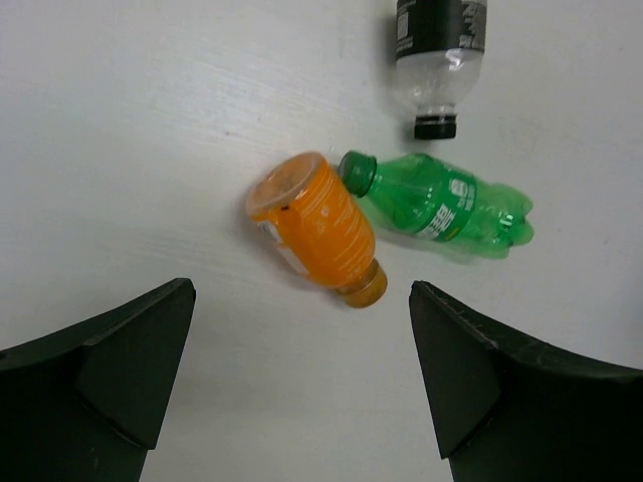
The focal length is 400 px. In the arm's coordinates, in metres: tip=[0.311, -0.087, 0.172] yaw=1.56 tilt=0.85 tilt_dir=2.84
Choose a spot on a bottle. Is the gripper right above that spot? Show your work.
Bottle: at (299, 205)
Spot straight below the gripper: (241, 251)
Offset right in the picture ≈ 0.025 m
Offset up in the picture ≈ 0.033 m
Picture right, in the arm's axes = (cos(yaw), sin(yaw)) = (cos(1.56), sin(1.56)) = (0.011, 1.000)
Picture up, in the arm's axes = (-sin(yaw), cos(yaw)) = (-1.000, 0.011)
Move = offset right × picture right + offset up × picture up = 0.025 × (0.011, 1.000) + 0.033 × (-1.000, 0.011) = (-0.033, 0.025) m
Target = tip + move = (0.311, -0.087) + (-0.033, 0.025) = (0.278, -0.062) m
Length of the move = √((-0.033)² + 0.025²) = 0.041 m
Lined up (within 0.02 m)? 0.041 ≥ 0.02, so no
